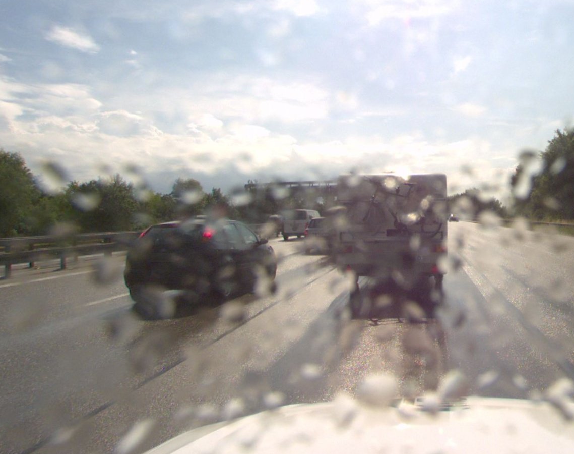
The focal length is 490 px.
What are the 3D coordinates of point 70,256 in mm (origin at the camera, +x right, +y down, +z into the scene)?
(-6189, 842, 17363)

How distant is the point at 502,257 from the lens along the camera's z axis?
15.7 meters

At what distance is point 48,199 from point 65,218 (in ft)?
44.5

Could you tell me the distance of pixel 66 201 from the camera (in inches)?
2614

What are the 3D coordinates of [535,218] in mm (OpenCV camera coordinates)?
(28063, -871, 50304)

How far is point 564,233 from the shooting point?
102 feet

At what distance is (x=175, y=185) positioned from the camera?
87176mm

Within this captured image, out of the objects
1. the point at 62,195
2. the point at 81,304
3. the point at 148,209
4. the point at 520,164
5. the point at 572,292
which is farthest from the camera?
the point at 148,209

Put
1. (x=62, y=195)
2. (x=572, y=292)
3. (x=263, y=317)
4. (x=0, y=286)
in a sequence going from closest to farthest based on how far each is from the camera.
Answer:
1. (x=263, y=317)
2. (x=572, y=292)
3. (x=0, y=286)
4. (x=62, y=195)

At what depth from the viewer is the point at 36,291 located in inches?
487

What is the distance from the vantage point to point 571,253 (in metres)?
15.8

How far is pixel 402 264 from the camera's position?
9.14m

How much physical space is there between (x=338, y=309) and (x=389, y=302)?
1222 millimetres

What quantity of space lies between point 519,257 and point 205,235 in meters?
11.2

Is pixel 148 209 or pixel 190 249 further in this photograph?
pixel 148 209

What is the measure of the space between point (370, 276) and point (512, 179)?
209 feet

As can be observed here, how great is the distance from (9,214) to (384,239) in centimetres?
4957

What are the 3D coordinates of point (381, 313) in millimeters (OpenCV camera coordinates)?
(1515, 1324, 7510)

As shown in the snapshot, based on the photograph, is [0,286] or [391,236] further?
[0,286]

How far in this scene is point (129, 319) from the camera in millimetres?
8401

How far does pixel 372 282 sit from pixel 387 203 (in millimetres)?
1505

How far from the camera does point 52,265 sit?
20.2 metres

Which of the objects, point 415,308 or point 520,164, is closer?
point 415,308
